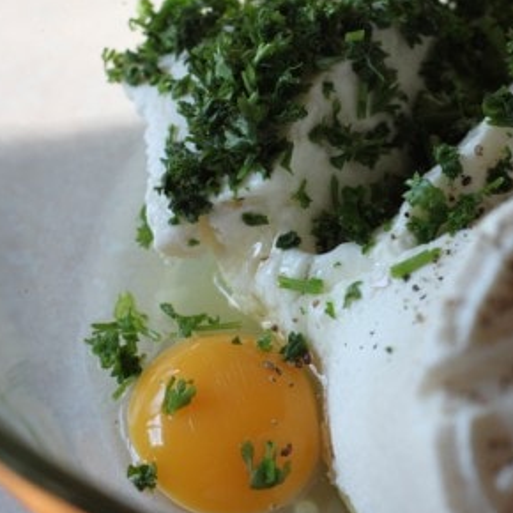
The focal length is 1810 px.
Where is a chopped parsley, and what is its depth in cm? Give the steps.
Location: (121, 342)
Endpoints: (115, 397), (126, 292)
Size in the image = √((126 - 115)² + (397 - 292)²) = 106 px
Actual size ≈ 2.2 cm
Depth = focal length · actual size / size in the image = 1810 · 2.2 / 106 = 37.6 cm
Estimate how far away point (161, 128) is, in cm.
37.3
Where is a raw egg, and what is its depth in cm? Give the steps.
Location: (225, 427)
Endpoints: (138, 379), (312, 474)
Size in the image = √((312 - 138)² + (474 - 379)²) = 198 px
Actual size ≈ 3.9 cm
Depth = focal length · actual size / size in the image = 1810 · 3.9 / 198 = 35.7 cm
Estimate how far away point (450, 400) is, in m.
0.293
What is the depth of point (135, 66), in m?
0.385
